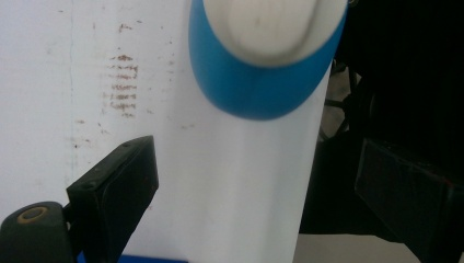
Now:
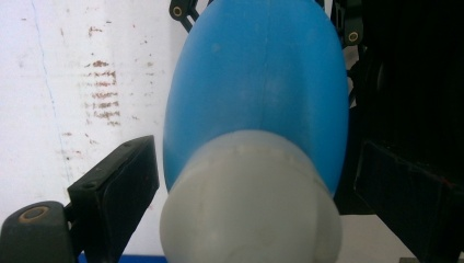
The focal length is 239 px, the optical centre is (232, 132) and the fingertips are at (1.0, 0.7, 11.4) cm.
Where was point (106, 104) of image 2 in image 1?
[124, 96]
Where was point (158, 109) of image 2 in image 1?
[172, 105]
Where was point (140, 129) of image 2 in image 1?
[153, 123]
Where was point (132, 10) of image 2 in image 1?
[163, 13]
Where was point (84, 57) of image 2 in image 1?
[111, 50]
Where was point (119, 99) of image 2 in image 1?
[137, 92]
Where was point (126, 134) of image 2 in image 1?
[138, 126]
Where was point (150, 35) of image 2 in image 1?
[175, 37]
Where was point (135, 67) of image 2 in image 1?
[157, 64]
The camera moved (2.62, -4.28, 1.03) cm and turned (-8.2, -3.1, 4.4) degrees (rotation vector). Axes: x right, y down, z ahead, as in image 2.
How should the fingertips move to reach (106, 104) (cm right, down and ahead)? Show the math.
Match in image 1: (124, 96)
Lens distortion: small
Without the rotation = (124, 96) rotated by (8.2, 3.1, -4.4) degrees = (133, 69)
Shift in y = 69 - 104 = -35 px
Pixels from centre = 69 - 132 = -63 px
Depth = (focal length · move down - pixels from centre · move ahead) / shift = (239 · (-4.28) - (-63) · 1.03) / (-35) = (-1022.92 - (-64.89)) / (-35) = -958.03 / (-35) = 27.4 cm
Right of the camera = (x - centre x) · depth / focal length = (106 - 232) · 27.4 / 239 = -14.4 cm
Down from the camera = (y - centre y) · depth / focal length = (104 - 132) · 27.4 / 239 = -3.2 cm
From the fingertips = (right, down, depth) - fingertips = (-14.4, -3.2, 27.4) - (1.0, 0.7, 11.4) = (-15.4, -3.9, 16.0) cm
Between the fingers? no
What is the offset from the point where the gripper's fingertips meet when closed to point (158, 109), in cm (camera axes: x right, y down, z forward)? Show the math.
Match in image 1: (172, 105)
Lens distortion: small
Without the rotation = (172, 105) rotated by (8.2, 3.1, -4.4) degrees = (181, 74)
Shift in y = 74 - 109 = -35 px
Pixels from centre = 74 - 132 = -58 px
Depth = (focal length · move down - pixels from centre · move ahead) / shift = (239 · (-4.28) - (-58) · 1.03) / (-35) = (-1022.92 - (-59.74)) / (-35) = -963.18 / (-35) = 27.5 cm
Right of the camera = (x - centre x) · depth / focal length = (158 - 232) · 27.5 / 239 = -8.5 cm
Down from the camera = (y - centre y) · depth / focal length = (109 - 132) · 27.5 / 239 = -2.6 cm
From the fingertips = (right, down, depth) - fingertips = (-8.5, -2.6, 27.5) - (1.0, 0.7, 11.4) = (-9.5, -3.3, 16.1) cm
Between the fingers? no
